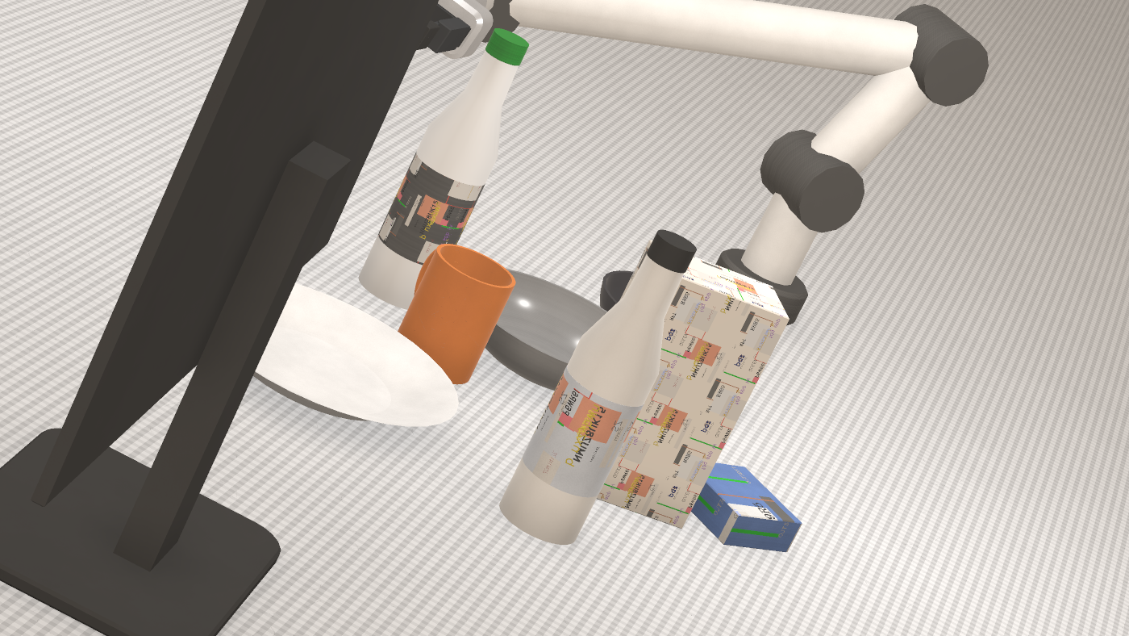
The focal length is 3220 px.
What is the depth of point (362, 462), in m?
2.24
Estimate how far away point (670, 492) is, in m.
2.37
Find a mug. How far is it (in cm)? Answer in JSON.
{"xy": [456, 307], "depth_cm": 242.2}
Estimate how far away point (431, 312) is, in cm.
242.9
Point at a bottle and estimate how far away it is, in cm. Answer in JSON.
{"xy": [597, 402], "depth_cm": 221.9}
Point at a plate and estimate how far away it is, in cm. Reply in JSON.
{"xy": [352, 365], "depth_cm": 238.3}
